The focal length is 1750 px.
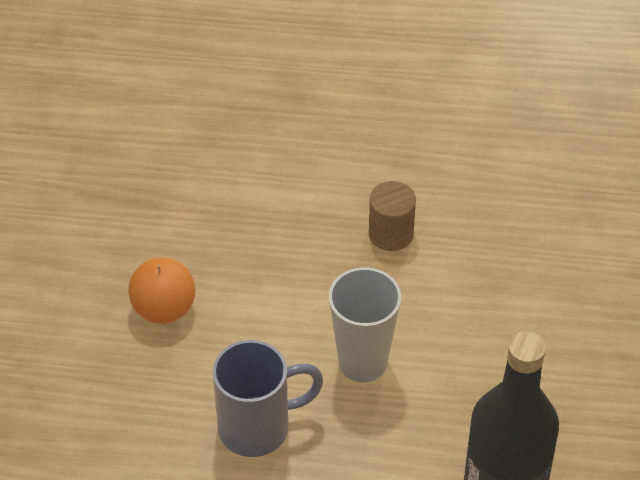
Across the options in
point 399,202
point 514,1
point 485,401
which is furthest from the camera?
point 514,1

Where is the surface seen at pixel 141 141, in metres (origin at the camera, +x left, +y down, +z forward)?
(0.200, -0.110, 1.962)

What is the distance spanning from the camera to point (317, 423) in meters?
1.732

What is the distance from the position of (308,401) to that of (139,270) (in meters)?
0.224

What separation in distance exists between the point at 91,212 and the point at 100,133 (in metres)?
0.114

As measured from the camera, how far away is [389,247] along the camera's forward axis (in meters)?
1.860

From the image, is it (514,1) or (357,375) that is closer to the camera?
(357,375)

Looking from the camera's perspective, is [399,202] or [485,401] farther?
[399,202]

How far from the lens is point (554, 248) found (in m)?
1.867

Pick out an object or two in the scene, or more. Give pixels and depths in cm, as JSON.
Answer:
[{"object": "bottle", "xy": [514, 420], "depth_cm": 147.1}, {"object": "mug", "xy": [253, 380], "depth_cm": 172.3}]

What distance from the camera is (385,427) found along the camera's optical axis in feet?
5.673

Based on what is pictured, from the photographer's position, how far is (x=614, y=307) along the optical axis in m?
1.819

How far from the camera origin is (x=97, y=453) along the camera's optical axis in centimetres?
171.1

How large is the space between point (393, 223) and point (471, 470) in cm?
36.1

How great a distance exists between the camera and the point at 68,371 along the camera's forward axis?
5.810 feet

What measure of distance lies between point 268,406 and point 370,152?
41.1cm

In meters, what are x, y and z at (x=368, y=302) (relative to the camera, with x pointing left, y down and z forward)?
(-0.048, 0.062, 1.742)

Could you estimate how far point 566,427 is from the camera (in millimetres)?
1729
